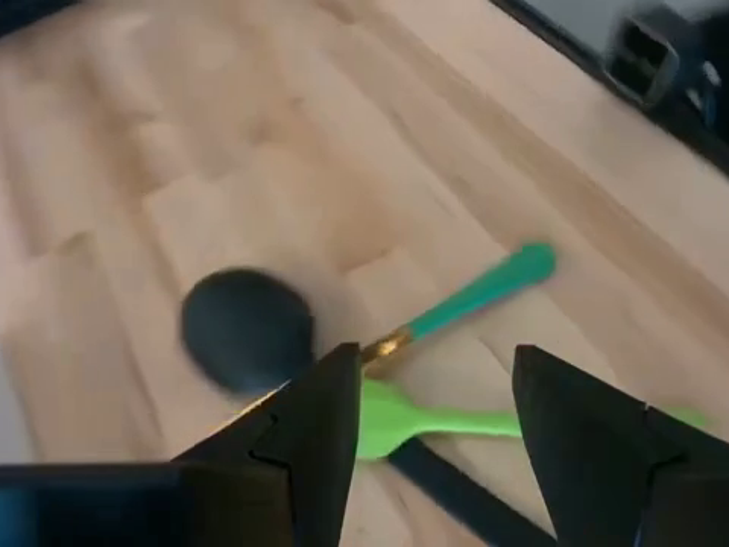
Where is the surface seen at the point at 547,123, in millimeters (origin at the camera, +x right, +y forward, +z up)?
(127, 332, 103)

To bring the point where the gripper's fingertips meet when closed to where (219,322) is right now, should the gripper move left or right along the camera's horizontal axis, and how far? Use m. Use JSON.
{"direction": "left", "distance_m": 0.098}

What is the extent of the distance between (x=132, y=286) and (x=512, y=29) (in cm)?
33.9

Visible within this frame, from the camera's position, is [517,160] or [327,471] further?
[517,160]

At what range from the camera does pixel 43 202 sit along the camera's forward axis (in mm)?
377

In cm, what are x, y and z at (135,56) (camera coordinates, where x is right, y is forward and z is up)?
(-19.9, 44.1, 18.9)

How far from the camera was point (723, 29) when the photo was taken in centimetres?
28.3

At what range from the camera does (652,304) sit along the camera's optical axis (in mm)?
262

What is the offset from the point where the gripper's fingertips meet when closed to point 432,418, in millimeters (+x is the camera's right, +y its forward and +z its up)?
(17, 132, -52)

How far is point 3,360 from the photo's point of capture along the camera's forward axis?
0.31 metres

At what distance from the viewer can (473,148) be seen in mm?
333

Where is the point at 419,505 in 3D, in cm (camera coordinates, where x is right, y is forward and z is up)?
(2.7, 23.8, -11.3)

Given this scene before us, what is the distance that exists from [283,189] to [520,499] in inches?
9.47

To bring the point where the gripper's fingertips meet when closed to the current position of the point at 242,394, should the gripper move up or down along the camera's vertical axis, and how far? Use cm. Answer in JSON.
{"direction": "down", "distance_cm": 4.4}

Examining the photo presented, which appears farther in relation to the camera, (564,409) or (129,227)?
(129,227)

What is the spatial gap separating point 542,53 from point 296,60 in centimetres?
19.5

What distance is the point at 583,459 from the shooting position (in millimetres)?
73

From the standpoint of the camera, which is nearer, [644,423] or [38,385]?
[644,423]

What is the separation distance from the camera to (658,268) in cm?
27.1

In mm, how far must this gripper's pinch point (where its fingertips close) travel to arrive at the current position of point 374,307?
183

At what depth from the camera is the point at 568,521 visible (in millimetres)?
78

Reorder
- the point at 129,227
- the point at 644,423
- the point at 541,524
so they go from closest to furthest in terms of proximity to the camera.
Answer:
the point at 644,423, the point at 541,524, the point at 129,227

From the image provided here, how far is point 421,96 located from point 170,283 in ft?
0.72

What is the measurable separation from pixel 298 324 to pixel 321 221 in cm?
8.5

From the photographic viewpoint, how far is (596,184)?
0.30 meters

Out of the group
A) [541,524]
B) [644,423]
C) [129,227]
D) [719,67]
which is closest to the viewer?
[644,423]

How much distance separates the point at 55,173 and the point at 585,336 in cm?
39.5
